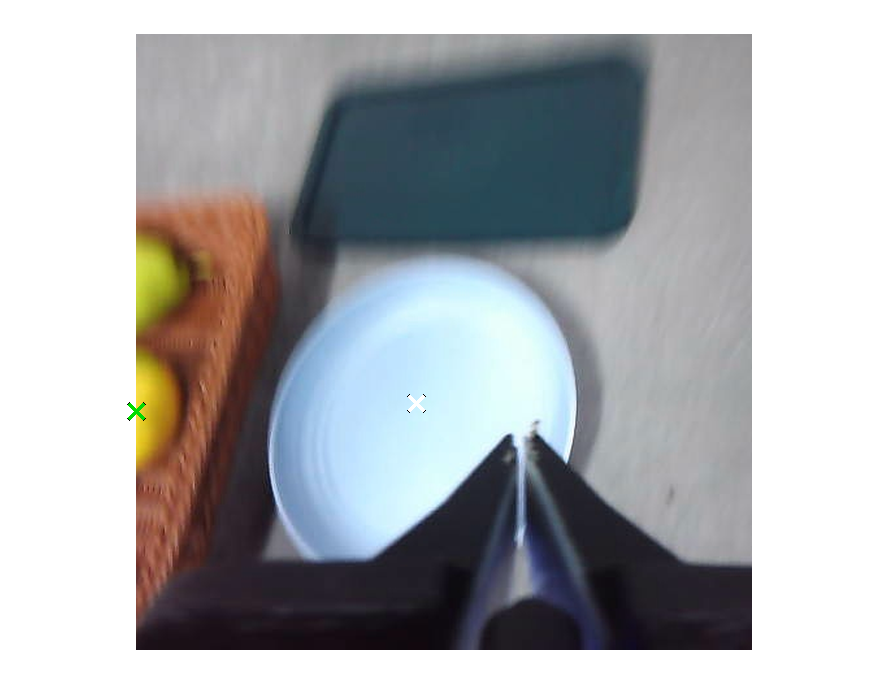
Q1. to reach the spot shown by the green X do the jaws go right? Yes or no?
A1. No

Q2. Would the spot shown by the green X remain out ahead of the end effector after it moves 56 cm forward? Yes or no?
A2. No

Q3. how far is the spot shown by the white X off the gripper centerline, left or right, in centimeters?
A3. 6.8 to the left

